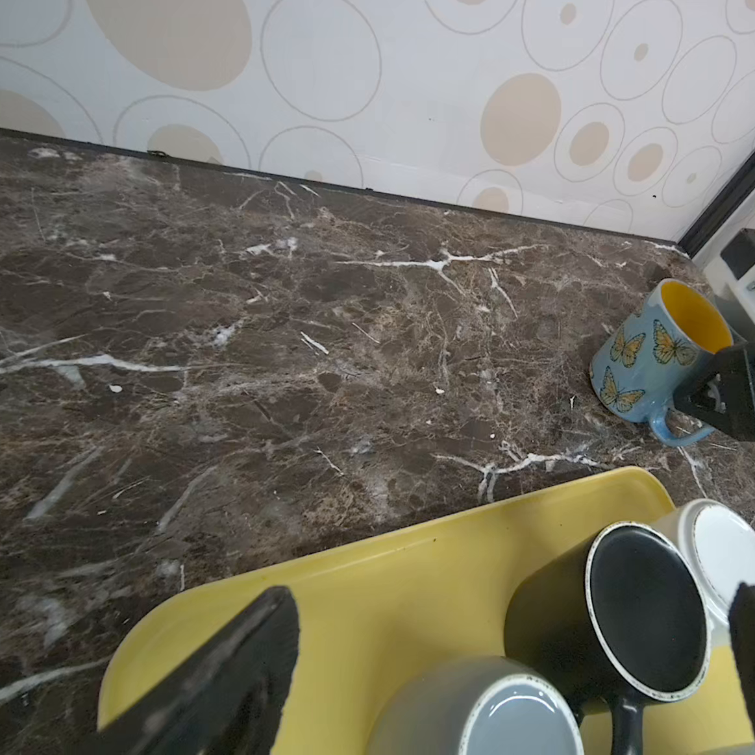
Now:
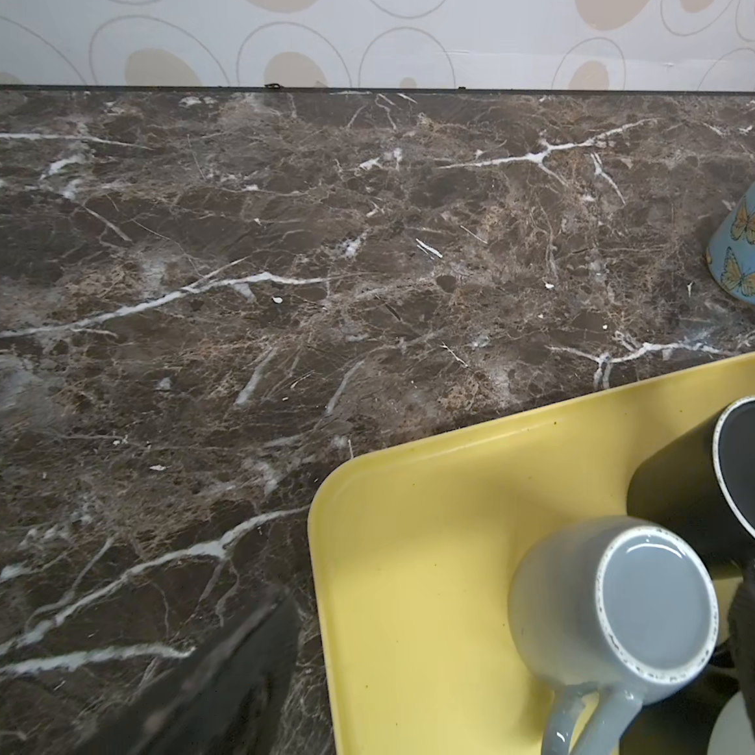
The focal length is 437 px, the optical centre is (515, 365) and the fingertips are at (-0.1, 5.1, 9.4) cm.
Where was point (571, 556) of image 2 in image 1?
[435, 715]
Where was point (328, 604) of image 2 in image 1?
out of view
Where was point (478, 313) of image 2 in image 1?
[362, 415]
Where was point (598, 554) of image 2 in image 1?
[463, 715]
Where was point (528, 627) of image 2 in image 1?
out of view
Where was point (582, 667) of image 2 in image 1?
out of view
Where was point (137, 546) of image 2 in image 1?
out of view
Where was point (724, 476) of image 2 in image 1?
[595, 610]
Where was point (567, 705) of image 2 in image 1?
out of view
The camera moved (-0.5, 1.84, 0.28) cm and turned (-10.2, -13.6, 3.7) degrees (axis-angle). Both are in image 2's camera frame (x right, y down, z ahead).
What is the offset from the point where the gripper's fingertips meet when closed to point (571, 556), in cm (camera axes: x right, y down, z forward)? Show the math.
Same point in image 1: (435, 715)
Lens distortion: small, but non-square pixels can throw off triangulation
Depth ≈ 19.3 cm
Right of the camera ≈ 2.5 cm
Down from the camera ≈ 7.9 cm
Offset = (right, down, depth) - fingertips = (2.5, 7.9, 19.3) - (-0.1, 5.1, 9.4) = (2.6, 2.8, 9.9) cm
Is that point where the fingertips would close? no
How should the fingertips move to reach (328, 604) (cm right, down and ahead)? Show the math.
Same point in image 1: out of view, so can't triangulate
Depth ≈ 23.0 cm
Right of the camera ≈ -9.8 cm
Down from the camera ≈ 11.7 cm
Offset = (right, down, depth) - fingertips = (-9.8, 11.7, 23.0) - (-0.1, 5.1, 9.4) = (-9.7, 6.6, 13.6) cm
Is that point where the fingertips would close? no
